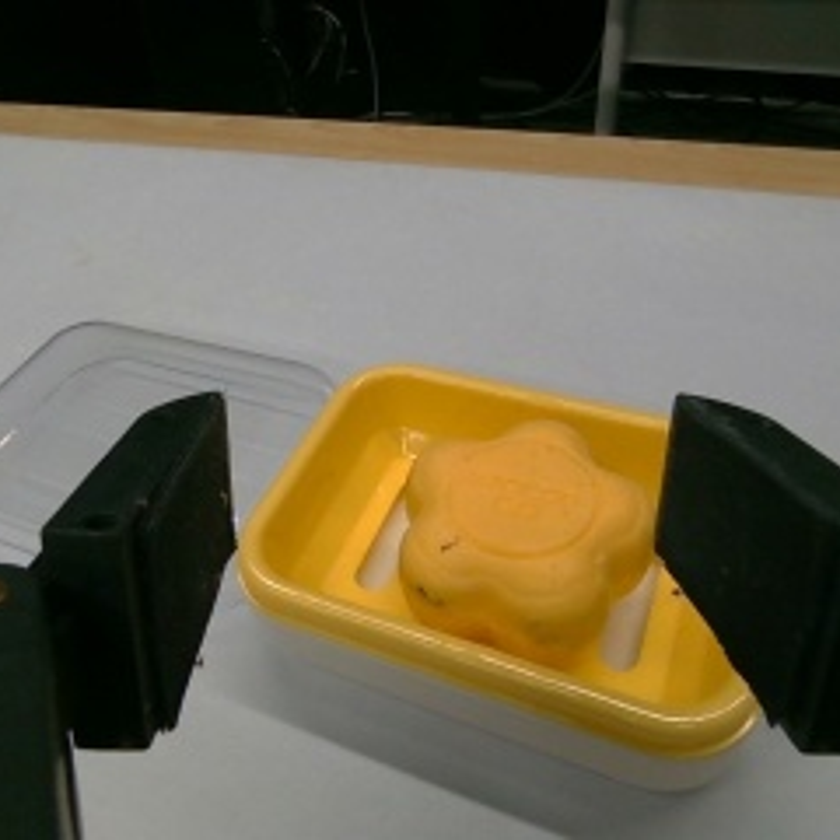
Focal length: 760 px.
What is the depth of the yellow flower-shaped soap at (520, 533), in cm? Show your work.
Real size: about 6.0 cm
Opposite edges: (407, 497), (640, 571)
Size in the image = sqrt((640 - 407)^2 + (571 - 497)^2) = 244 px
Distance = focal length * real size / size in the image = 760 * 6.0 / 244 = 18.7 cm
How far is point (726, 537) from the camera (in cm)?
8.7
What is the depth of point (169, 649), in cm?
7.6
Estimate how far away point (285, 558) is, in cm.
20.8
